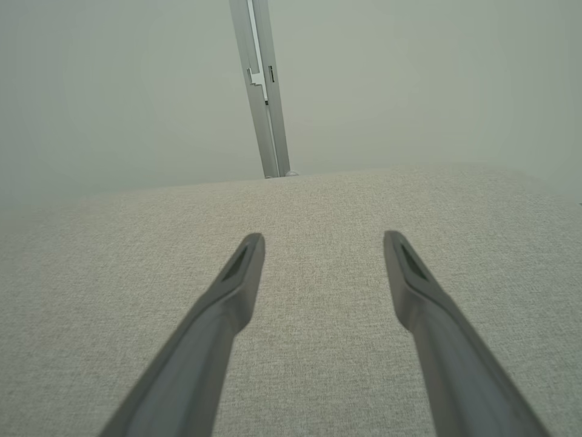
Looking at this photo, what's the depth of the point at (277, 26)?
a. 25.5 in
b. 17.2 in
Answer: a.
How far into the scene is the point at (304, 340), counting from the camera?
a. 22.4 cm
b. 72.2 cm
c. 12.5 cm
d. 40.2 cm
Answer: a.
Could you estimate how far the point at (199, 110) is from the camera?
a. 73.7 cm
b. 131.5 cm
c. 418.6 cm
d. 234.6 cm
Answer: a.
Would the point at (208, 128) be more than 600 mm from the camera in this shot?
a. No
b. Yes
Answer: b.
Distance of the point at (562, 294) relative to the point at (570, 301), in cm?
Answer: 0.8 cm
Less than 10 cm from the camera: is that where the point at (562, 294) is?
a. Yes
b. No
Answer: b.
